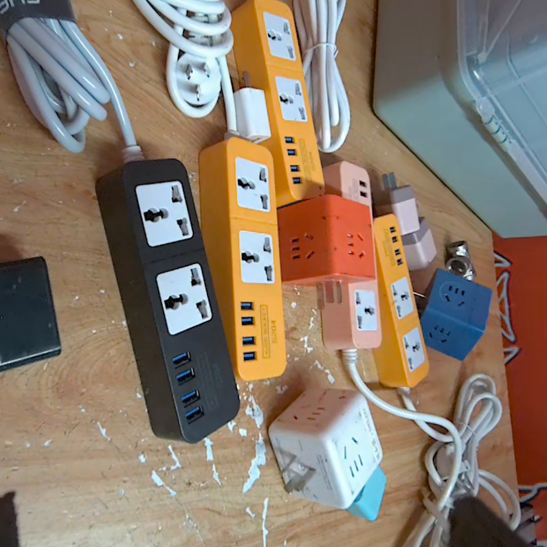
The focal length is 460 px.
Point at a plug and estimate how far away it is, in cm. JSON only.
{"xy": [144, 193], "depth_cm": 26.7}
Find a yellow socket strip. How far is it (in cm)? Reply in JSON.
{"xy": [268, 58], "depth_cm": 36.0}
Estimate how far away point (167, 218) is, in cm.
27.6
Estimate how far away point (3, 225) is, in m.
0.241
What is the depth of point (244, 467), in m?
0.330
